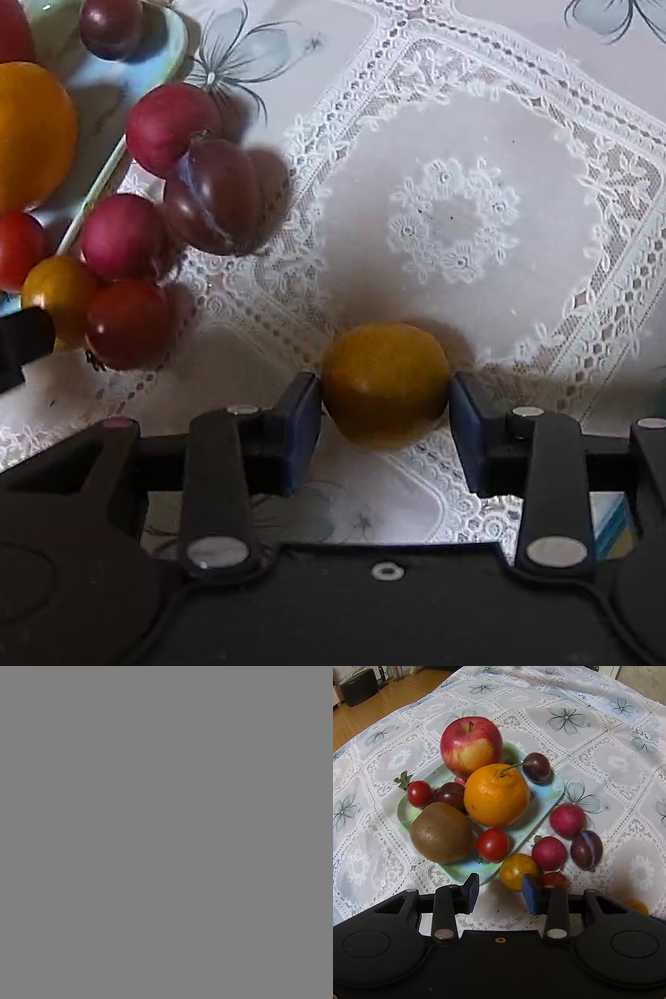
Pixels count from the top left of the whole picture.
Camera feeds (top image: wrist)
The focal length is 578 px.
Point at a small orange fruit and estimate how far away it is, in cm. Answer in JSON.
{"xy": [385, 385], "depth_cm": 12.5}
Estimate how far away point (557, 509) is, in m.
0.07
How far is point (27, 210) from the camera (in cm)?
21.5
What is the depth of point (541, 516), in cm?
6.4
